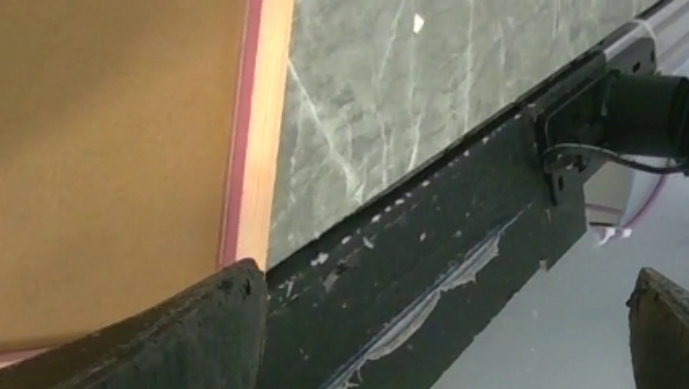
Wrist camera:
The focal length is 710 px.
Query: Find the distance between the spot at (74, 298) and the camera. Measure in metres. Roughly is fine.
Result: About 0.25 m.
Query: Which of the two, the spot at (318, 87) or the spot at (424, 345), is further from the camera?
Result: The spot at (424, 345).
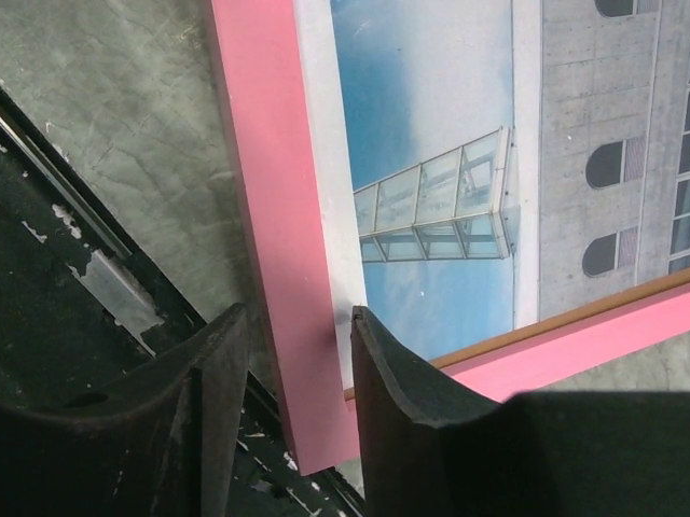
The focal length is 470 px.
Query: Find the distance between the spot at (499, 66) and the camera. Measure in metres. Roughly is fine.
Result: About 0.15 m.
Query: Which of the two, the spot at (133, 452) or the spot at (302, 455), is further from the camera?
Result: The spot at (302, 455).
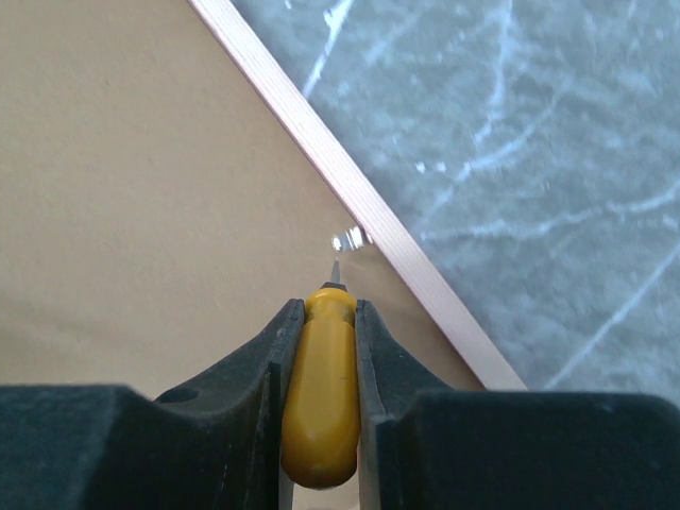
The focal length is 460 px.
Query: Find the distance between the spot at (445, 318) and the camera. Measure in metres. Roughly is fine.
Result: About 0.22 m.
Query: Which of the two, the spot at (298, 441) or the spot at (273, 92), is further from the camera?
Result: The spot at (273, 92).
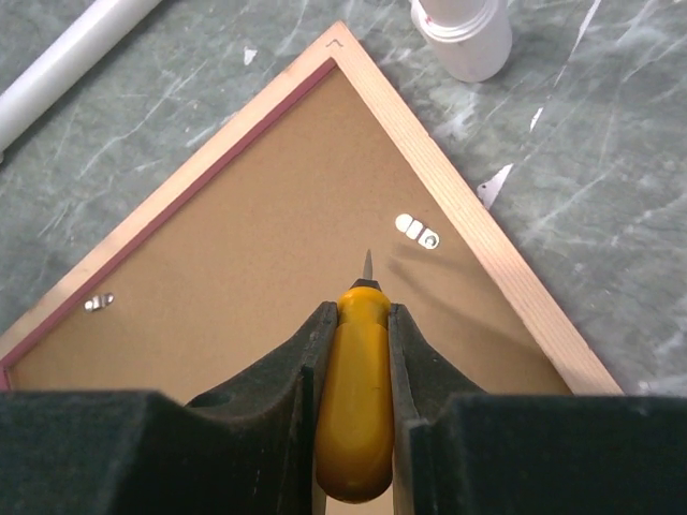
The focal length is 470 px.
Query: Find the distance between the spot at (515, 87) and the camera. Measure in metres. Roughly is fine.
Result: About 0.22 m.
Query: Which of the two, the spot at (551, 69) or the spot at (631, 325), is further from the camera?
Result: The spot at (551, 69).
